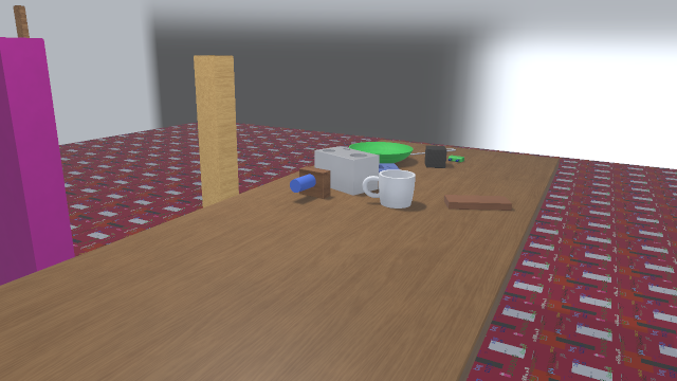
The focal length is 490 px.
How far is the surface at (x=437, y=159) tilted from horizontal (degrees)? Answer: 90
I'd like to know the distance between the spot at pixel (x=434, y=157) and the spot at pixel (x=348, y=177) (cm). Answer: 35
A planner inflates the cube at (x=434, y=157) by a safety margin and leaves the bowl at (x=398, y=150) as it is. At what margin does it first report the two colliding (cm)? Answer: 3
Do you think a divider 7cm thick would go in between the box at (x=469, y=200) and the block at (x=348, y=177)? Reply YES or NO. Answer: YES
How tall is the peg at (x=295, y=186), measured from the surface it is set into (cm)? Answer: 5
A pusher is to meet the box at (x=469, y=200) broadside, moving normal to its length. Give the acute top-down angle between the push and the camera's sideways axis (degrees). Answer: 89
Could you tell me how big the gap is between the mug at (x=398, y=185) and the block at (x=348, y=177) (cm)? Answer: 5
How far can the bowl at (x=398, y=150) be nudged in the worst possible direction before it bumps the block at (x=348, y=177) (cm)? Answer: 14
